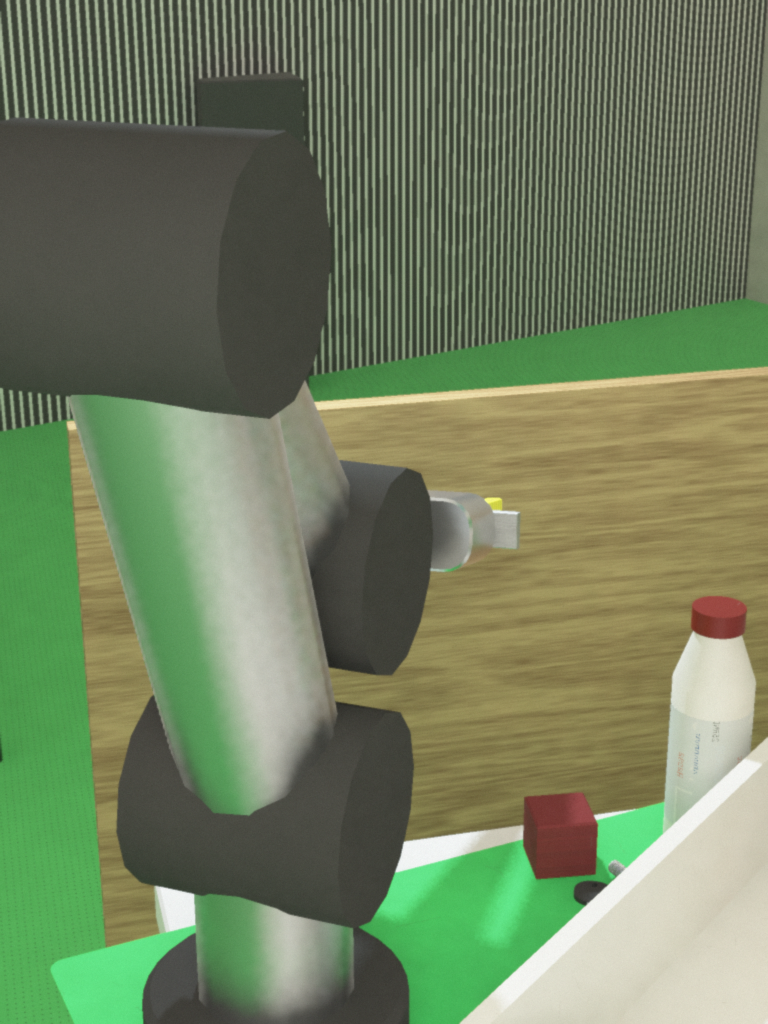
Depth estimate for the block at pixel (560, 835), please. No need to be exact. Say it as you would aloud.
Ninety-three centimetres.
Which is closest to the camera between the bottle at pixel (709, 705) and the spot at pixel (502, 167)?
The bottle at pixel (709, 705).
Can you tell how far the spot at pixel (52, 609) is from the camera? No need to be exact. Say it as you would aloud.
Two hundred eighty-three centimetres.
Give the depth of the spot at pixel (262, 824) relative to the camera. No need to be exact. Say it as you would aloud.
Seventy-one centimetres.
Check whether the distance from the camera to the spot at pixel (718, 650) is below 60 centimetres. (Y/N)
N.
